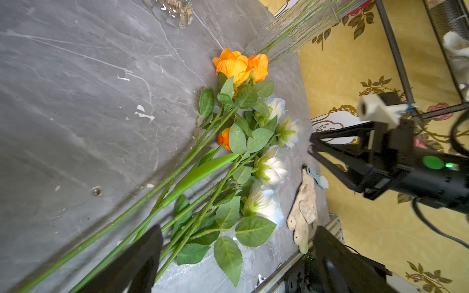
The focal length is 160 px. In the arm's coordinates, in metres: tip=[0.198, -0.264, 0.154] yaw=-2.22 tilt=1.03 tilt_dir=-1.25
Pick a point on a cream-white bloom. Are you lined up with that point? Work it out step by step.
Cream-white bloom: pixel (262, 202)
Spot straight below the gripper: (151, 216)
Offset right in the picture: about 0.155 m
Offset up in the picture: about 0.014 m
Picture right, in the arm's axes = (cos(yaw), sin(yaw)) = (cos(-2.22), sin(-2.22)) = (-0.605, -0.797)
Picture up, in the arm's axes = (-sin(yaw), cos(yaw)) = (0.797, -0.605)
Move = offset right * picture right + offset up * picture up = 0.155 * (-0.605, -0.797) + 0.014 * (0.797, -0.605) = (-0.083, -0.132) m
New position = tip + move = (0.198, -0.264) + (-0.083, -0.132) = (0.115, -0.396) m
Length of the move = sqrt((-0.083)^2 + (-0.132)^2) = 0.156 m
Lined up (within 0.02 m)? 0.156 >= 0.02, so no
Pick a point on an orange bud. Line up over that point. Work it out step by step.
Orange bud: pixel (223, 135)
Spot straight below the gripper: (151, 216)
Offset right in the picture: about 0.092 m
Offset up in the picture: about 0.115 m
Picture right, in the arm's axes = (cos(yaw), sin(yaw)) = (cos(-2.22), sin(-2.22)) = (-0.605, -0.797)
Picture up, in the arm's axes = (-sin(yaw), cos(yaw)) = (0.797, -0.605)
Move = offset right * picture right + offset up * picture up = 0.092 * (-0.605, -0.797) + 0.115 * (0.797, -0.605) = (0.036, -0.143) m
New position = tip + move = (0.198, -0.264) + (0.036, -0.143) = (0.234, -0.407) m
Length of the move = sqrt(0.036^2 + (-0.143)^2) = 0.147 m
Lined up already (within 0.02 m)? 0.147 >= 0.02, so no
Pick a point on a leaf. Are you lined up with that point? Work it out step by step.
Leaf: pixel (228, 255)
Spot straight below the gripper: (151, 216)
Offset right in the picture: about 0.085 m
Offset up in the picture: about -0.046 m
Picture right, in the arm's axes = (cos(yaw), sin(yaw)) = (cos(-2.22), sin(-2.22)) = (-0.605, -0.797)
Picture up, in the arm's axes = (-sin(yaw), cos(yaw)) = (0.797, -0.605)
Move = offset right * picture right + offset up * picture up = 0.085 * (-0.605, -0.797) + (-0.046) * (0.797, -0.605) = (-0.088, -0.040) m
New position = tip + move = (0.198, -0.264) + (-0.088, -0.040) = (0.110, -0.304) m
Length of the move = sqrt((-0.088)^2 + (-0.040)^2) = 0.097 m
Lined up (within 0.02 m)? 0.097 >= 0.02, so no
